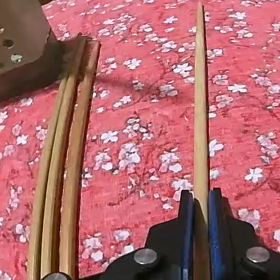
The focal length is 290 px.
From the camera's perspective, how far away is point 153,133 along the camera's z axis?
163 millimetres

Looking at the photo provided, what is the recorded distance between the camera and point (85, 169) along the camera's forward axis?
16.2cm

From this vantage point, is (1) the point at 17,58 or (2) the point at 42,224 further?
(1) the point at 17,58

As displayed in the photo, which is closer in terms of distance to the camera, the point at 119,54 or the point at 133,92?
the point at 133,92

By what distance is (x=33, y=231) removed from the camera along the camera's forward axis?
14.3 centimetres

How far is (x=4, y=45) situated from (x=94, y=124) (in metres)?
0.10

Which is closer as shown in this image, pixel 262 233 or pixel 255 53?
pixel 262 233

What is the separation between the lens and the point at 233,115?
15.4 cm

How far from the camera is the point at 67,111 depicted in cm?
19.0

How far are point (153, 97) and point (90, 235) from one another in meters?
0.09

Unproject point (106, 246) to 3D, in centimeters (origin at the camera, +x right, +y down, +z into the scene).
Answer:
(-1.7, 5.0, 13.2)

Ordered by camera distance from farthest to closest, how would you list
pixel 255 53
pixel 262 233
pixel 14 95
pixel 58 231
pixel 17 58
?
pixel 14 95, pixel 17 58, pixel 255 53, pixel 58 231, pixel 262 233

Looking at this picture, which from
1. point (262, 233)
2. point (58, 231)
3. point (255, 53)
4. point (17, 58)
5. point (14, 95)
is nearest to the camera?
point (262, 233)

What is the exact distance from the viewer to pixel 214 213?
3.81 inches

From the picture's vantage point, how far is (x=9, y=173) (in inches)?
7.01

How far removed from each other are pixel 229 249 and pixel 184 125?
0.300 ft

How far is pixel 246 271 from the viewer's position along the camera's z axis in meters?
0.07

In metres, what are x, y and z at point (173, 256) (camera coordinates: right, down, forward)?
(0.009, 0.034, 0.080)

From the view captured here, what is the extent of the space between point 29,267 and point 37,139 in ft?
0.28

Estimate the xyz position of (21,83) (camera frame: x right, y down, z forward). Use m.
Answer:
(-0.098, -0.043, 0.220)

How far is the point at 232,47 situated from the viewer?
18.8cm

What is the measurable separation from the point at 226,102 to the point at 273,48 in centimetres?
5.9

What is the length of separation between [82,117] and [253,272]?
0.472 ft
